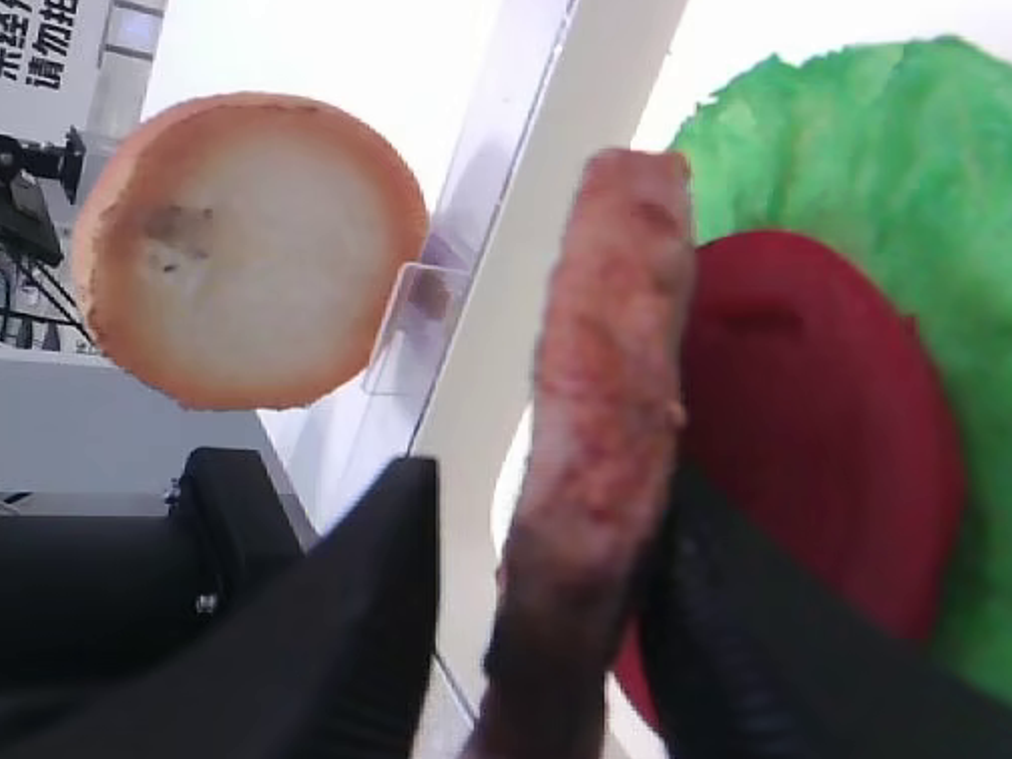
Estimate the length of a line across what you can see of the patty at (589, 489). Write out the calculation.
Real span ≈ 1.5 cm
Edge pixels: (524, 477), (666, 504)
Span in pixels = sqrt((666 - 524)^2 + (504 - 477)^2) = 145 px
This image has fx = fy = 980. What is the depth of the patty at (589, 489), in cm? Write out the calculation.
Depth = focal length * real span / span in pixels = 980 * 1.5 / 145 = 10.1 cm
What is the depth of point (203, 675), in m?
0.072
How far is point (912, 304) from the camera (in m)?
0.144
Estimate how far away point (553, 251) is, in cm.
24.0
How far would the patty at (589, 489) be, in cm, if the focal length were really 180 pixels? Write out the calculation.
Depth = focal length * real span / span in pixels = 180 * 1.5 / 145 = 1.9 cm
